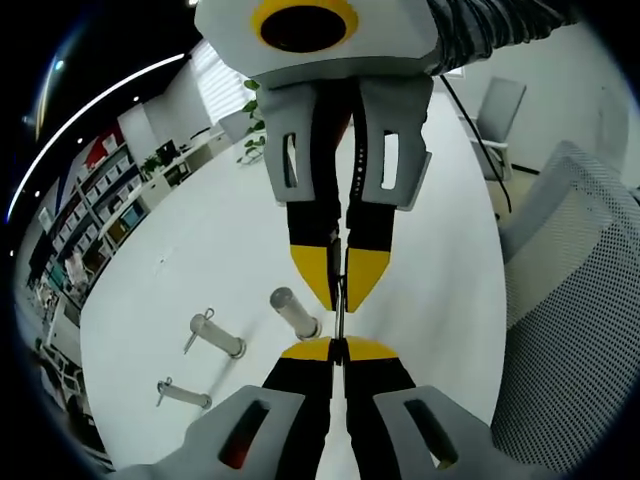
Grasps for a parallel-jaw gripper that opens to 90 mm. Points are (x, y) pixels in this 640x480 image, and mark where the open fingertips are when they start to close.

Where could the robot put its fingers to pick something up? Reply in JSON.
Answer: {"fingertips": [[195, 372], [229, 309]]}

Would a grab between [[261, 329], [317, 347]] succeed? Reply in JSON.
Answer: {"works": false, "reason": "slips"}

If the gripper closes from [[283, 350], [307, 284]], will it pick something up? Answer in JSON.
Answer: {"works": true}

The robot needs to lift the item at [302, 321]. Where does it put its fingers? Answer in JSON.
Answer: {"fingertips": [[277, 337], [313, 293]]}

